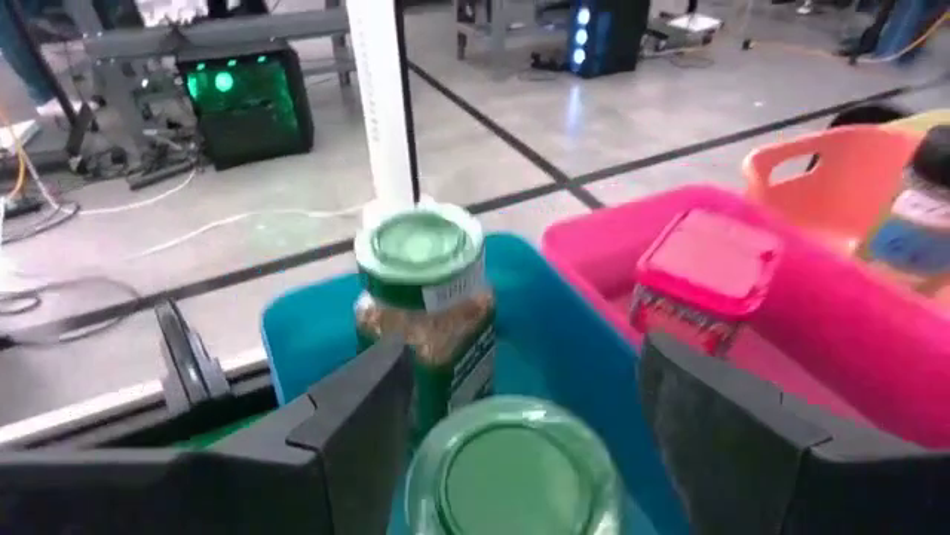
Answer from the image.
(1) Is 1 inch more than the distance from the fingertips to the jar at x=426, y=299?
Solution: no
